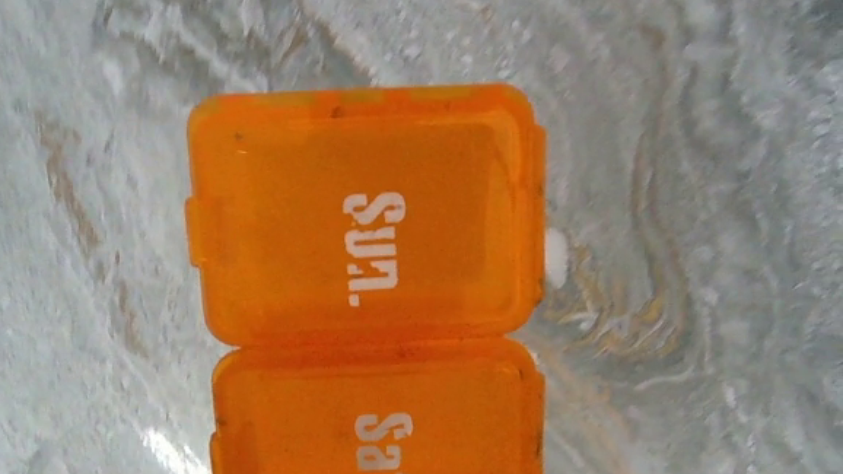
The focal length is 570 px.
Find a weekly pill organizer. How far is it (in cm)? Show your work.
Pixel: (375, 449)
Edges: (222, 362), (533, 362)
Apparent size = 533 - 222 = 311 px
Real size ≈ 3.6 cm
Distance from the camera = focal length * real size / apparent size = 570 * 3.6 / 311 = 6.6 cm
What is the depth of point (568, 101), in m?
0.213
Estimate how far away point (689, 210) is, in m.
0.201
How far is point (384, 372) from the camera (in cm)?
6.6
